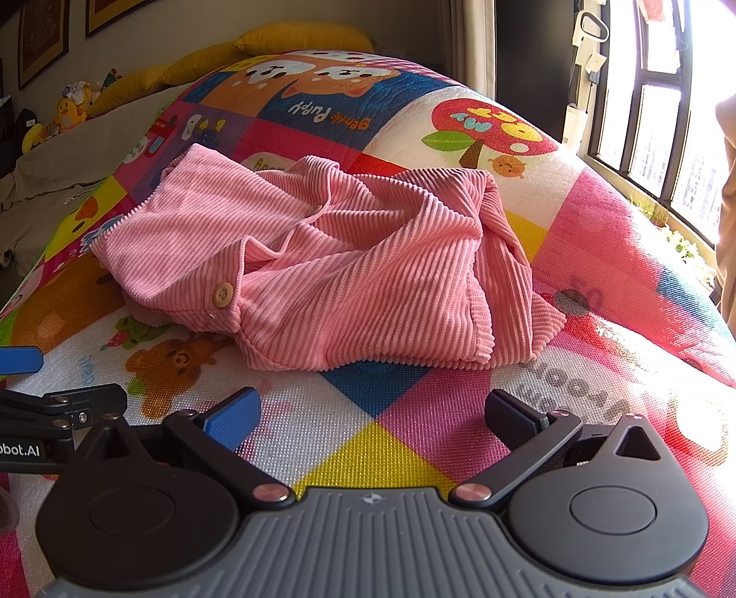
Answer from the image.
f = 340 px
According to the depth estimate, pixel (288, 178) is 25.0 cm from the camera.
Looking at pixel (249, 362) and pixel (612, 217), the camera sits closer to pixel (249, 362).
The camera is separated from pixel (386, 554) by 4.2 cm.
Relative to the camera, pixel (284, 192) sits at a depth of 22.9 cm.
